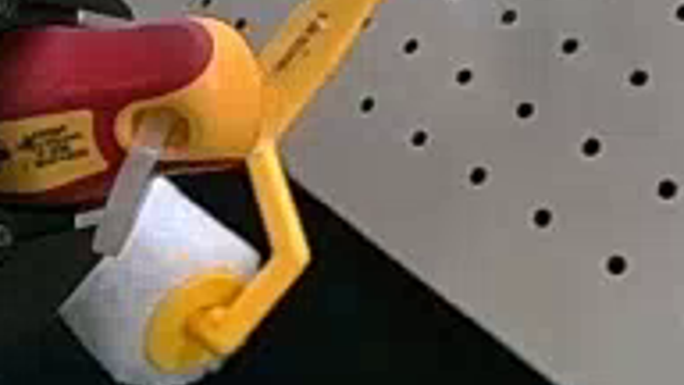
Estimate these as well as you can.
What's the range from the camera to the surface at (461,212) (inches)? The surface at (461,212) sits about 10.6 in away.
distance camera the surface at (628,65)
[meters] The camera is 0.255 m from the surface at (628,65).
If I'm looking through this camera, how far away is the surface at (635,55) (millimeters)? Depth: 254 mm.
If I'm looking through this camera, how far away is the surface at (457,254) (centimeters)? Roughly 26.3 cm.
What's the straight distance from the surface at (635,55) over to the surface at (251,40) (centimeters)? Approximately 17.1 cm.
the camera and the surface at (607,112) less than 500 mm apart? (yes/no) Yes.
